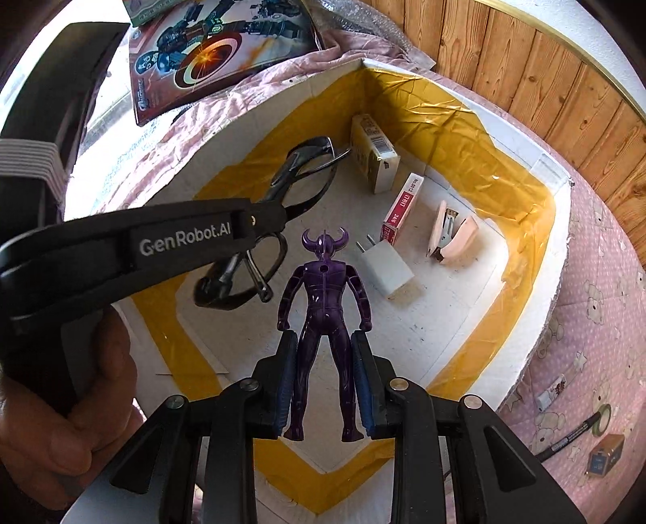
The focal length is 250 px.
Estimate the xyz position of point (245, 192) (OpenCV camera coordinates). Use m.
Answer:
(-0.069, -0.073, 0.208)

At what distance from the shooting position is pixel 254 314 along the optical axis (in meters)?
0.221

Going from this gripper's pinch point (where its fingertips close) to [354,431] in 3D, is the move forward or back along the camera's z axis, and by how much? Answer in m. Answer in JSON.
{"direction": "back", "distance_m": 0.026}

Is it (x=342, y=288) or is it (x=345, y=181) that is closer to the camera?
(x=342, y=288)

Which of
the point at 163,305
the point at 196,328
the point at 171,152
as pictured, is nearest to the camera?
the point at 163,305

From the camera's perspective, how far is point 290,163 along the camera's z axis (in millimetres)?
165

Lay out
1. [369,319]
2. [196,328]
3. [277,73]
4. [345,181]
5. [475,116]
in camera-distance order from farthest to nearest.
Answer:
[277,73] → [345,181] → [196,328] → [475,116] → [369,319]

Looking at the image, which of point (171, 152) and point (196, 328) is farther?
point (171, 152)

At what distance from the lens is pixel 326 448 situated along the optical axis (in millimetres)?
173

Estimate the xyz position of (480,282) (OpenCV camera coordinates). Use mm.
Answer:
(155, 9, 208)

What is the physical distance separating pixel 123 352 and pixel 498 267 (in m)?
0.297

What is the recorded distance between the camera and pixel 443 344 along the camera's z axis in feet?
0.639

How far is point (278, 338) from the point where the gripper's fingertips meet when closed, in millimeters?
94

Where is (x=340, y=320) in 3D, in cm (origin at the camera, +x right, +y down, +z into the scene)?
(0.9, 2.3, 12.0)

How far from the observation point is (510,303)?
133 millimetres

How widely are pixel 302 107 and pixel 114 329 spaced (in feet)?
0.696

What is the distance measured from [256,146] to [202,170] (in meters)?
0.051

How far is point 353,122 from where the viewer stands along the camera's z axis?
23.1cm

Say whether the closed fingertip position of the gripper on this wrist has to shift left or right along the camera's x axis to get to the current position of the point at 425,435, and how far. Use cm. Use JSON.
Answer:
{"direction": "right", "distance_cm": 2.7}

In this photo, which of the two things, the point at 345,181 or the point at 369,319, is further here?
the point at 345,181

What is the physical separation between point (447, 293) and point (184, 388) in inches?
8.87

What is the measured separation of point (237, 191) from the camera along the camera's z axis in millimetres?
200

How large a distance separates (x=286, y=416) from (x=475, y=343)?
0.462ft

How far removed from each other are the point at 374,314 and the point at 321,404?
0.299ft

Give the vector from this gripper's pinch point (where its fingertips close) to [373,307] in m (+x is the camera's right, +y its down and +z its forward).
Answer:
(0.043, -0.007, 0.084)

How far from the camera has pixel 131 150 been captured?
35.5 centimetres

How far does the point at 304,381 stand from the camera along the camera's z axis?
0.111 meters
